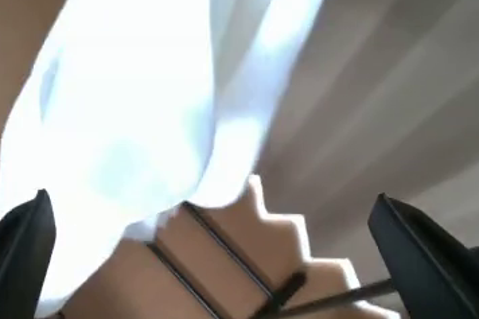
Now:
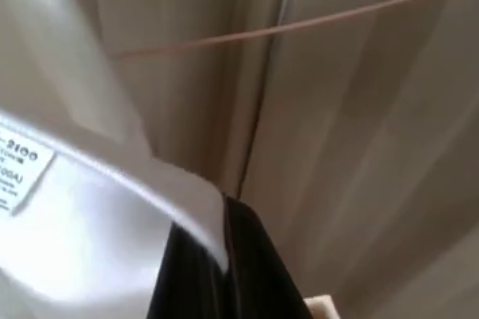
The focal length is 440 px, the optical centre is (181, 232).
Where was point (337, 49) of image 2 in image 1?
out of view
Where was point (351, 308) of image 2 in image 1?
[323, 229]
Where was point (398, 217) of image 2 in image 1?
[395, 151]
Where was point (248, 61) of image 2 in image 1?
out of view
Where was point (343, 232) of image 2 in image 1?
[340, 155]
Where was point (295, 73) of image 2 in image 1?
out of view
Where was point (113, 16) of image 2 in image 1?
out of view
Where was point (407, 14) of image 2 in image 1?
out of view
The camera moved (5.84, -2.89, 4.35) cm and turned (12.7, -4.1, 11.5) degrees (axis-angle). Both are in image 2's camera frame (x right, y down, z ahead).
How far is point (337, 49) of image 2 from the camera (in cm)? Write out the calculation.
Match in image 1: out of view, so can't triangulate
Depth ~ 63.4 cm
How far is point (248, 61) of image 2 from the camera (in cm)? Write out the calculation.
Match in image 1: out of view, so can't triangulate
Depth ~ 70.1 cm
